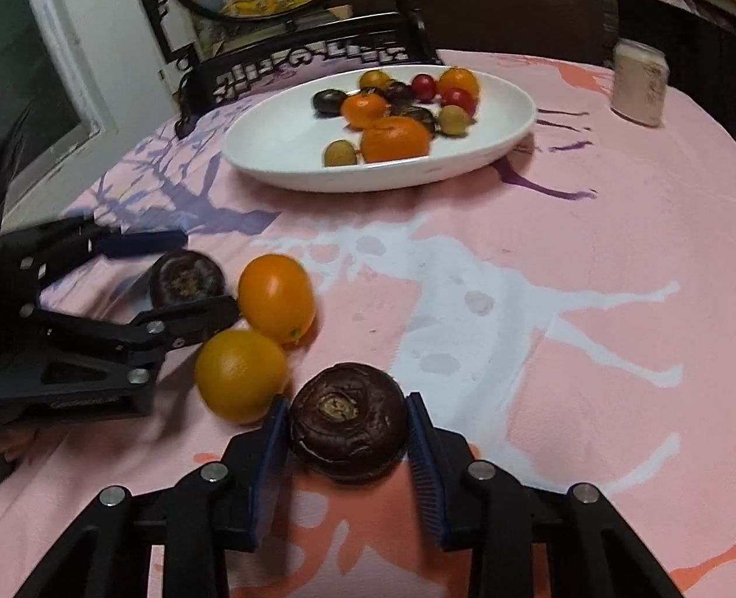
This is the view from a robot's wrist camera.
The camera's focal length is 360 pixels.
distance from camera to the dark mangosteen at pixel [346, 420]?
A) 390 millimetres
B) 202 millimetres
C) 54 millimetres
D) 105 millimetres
D

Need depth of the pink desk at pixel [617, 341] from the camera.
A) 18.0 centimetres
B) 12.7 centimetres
B

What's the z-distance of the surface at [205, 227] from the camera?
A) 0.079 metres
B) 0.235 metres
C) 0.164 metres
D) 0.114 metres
B

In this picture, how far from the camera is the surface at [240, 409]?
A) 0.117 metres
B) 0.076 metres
A

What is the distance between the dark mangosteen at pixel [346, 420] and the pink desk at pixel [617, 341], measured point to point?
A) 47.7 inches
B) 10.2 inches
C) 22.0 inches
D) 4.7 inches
D

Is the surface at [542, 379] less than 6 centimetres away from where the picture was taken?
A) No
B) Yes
A

